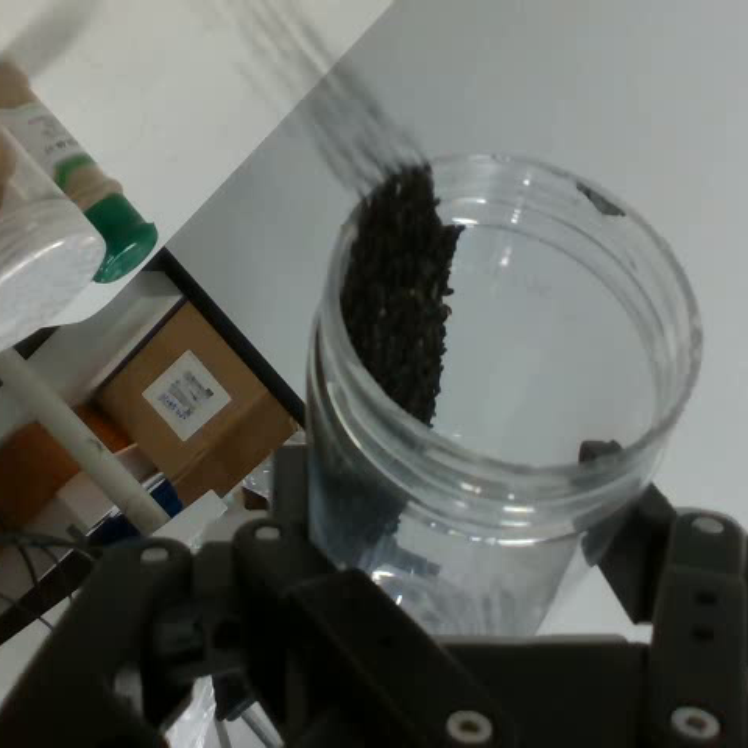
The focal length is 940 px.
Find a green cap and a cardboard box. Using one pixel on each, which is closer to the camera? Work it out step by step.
Green cap: at (117, 234), depth: about 40.8 cm
Cardboard box: at (194, 405), depth: about 134.3 cm
Compare the depths: 40.8 < 134.3
Closer to the camera: green cap
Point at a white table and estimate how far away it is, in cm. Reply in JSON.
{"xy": [194, 77], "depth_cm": 57.2}
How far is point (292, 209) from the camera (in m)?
1.071
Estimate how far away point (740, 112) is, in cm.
82.3
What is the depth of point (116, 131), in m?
0.555
